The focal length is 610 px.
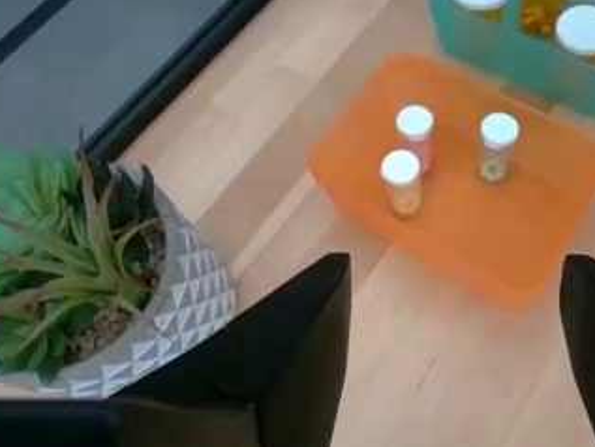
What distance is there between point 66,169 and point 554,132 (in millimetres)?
313

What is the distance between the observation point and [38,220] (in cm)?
34.6

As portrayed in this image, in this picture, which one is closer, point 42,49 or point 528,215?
point 528,215

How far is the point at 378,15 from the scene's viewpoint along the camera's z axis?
0.56 metres

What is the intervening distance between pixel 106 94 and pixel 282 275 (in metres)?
1.40

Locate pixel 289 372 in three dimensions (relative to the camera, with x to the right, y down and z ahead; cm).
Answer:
(-0.1, 1.8, 7.4)

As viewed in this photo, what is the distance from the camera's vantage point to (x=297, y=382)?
78mm

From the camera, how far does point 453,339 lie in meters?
0.42

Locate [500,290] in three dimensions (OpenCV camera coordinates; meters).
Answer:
(0.135, 0.045, 0.392)

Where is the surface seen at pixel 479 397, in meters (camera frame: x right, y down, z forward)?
(0.123, 0.117, 0.403)

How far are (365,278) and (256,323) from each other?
38.0 cm

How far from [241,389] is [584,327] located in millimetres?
54

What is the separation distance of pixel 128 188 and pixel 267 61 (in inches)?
9.94

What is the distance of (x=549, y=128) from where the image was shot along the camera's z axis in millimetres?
409

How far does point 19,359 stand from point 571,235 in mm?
358

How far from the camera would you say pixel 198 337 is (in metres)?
0.40

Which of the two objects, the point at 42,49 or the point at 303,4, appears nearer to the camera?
the point at 303,4

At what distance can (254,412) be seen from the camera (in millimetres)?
65

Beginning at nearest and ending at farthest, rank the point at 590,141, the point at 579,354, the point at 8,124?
the point at 579,354 → the point at 590,141 → the point at 8,124

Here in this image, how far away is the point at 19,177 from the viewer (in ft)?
1.18

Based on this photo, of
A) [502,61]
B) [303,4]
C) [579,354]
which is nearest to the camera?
[579,354]

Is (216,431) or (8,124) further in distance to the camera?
(8,124)

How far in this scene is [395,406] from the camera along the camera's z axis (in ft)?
1.35
